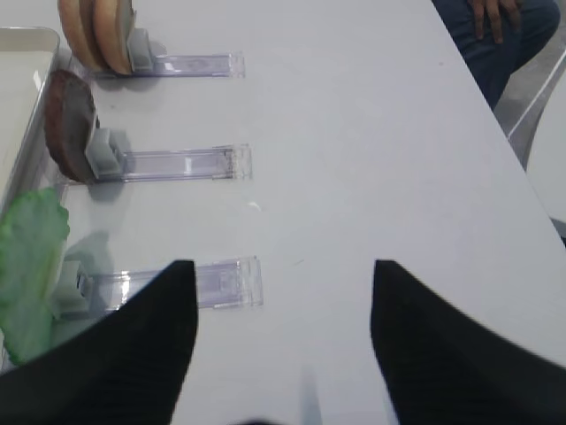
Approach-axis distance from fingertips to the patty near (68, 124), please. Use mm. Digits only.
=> 223
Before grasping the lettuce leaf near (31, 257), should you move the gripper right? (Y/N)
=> N.
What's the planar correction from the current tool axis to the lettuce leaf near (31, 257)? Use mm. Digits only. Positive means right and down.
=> (-153, 62)
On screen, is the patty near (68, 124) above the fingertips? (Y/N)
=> Y.
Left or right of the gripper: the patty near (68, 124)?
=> left
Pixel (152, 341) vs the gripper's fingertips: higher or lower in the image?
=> Lower.
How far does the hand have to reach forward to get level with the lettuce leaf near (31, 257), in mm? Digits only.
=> 130
